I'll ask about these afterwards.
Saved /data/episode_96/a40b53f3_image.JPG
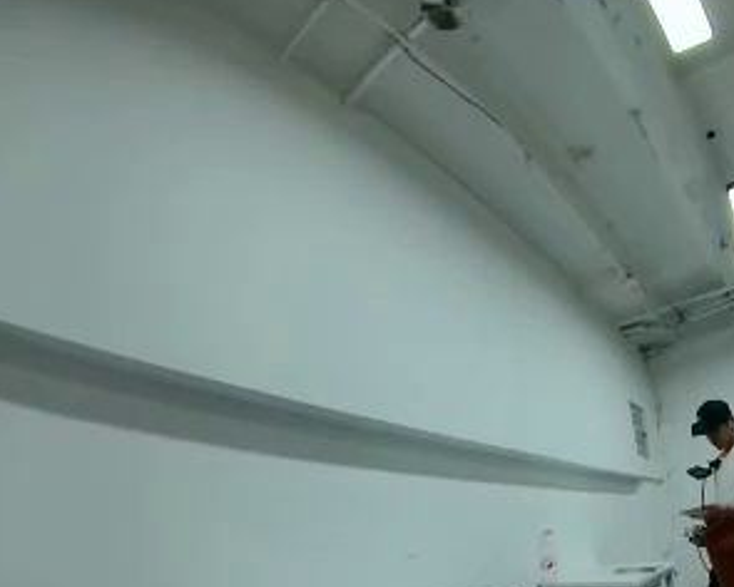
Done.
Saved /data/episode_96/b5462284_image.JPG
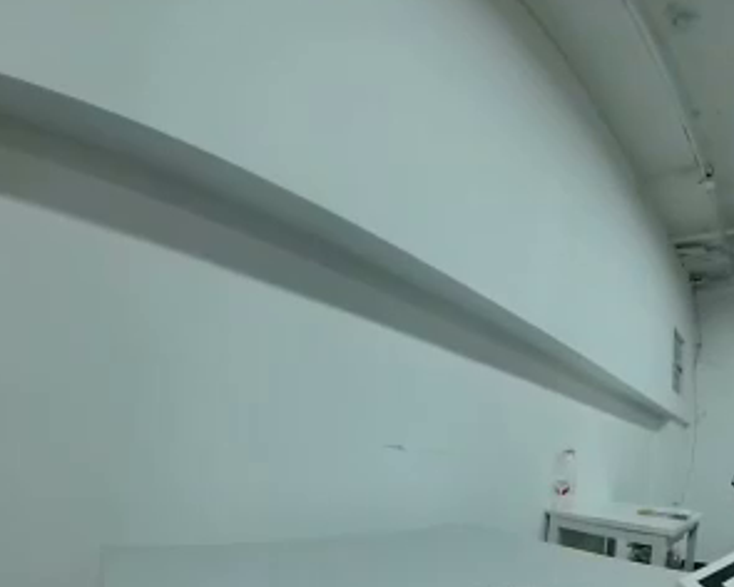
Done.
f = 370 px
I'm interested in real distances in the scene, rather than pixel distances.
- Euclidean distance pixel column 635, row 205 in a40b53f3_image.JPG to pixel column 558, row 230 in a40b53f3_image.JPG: 0.62 meters
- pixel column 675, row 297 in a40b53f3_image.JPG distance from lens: 2.84 meters
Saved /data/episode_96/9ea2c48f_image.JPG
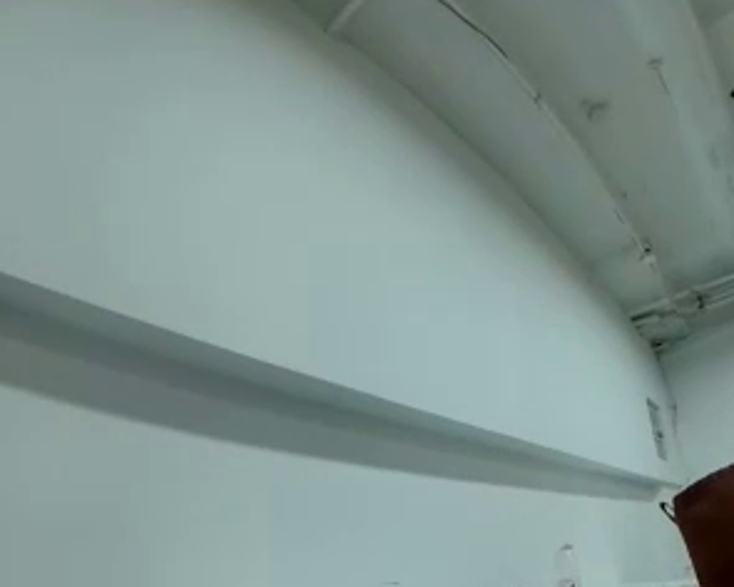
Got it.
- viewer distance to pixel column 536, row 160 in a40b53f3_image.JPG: 1.95 meters
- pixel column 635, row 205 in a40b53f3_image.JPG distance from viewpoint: 2.29 meters
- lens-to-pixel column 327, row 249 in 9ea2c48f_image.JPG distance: 1.12 meters
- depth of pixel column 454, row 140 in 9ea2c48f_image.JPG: 1.97 meters
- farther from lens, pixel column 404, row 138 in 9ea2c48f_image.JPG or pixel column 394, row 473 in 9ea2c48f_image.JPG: Pixel column 404, row 138 in 9ea2c48f_image.JPG
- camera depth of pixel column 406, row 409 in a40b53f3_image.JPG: 1.37 meters
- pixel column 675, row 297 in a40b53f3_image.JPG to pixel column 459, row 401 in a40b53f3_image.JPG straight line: 2.90 meters
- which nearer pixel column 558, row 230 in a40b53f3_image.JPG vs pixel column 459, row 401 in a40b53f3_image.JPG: Pixel column 459, row 401 in a40b53f3_image.JPG
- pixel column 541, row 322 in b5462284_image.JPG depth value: 1.25 meters
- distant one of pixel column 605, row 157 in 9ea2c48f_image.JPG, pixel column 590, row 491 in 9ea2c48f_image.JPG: Pixel column 605, row 157 in 9ea2c48f_image.JPG
